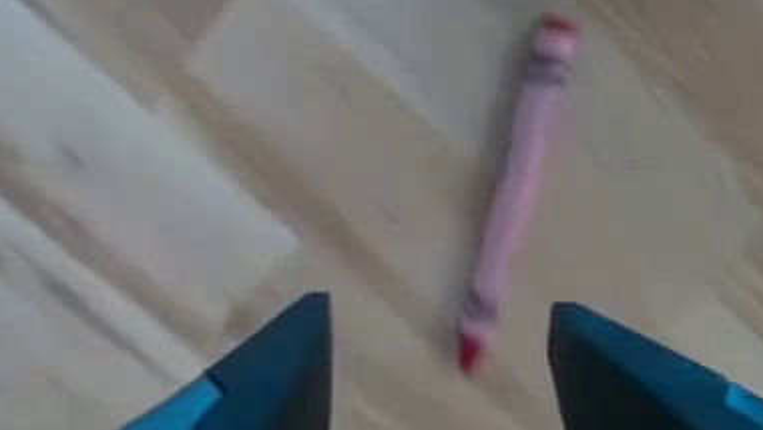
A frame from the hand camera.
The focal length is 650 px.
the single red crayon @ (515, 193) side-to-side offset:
1.9cm right
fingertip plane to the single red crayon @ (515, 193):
6.0cm
